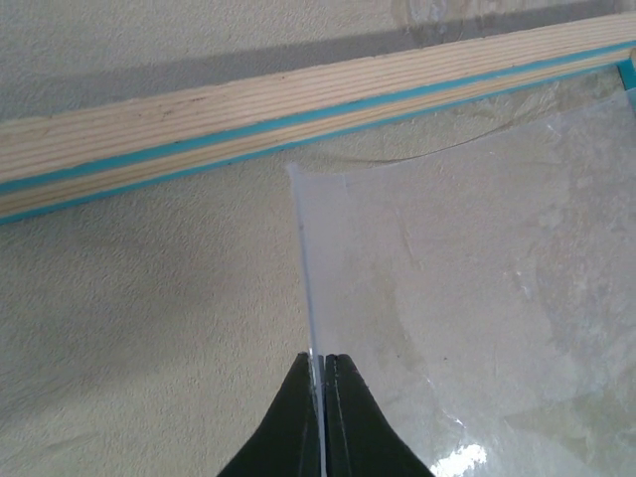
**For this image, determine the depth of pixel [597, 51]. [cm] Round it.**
~19cm

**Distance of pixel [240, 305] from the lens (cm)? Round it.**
~13cm

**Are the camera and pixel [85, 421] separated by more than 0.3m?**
no

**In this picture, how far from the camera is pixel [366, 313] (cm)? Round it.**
~14cm

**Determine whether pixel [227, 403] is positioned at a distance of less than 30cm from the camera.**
yes

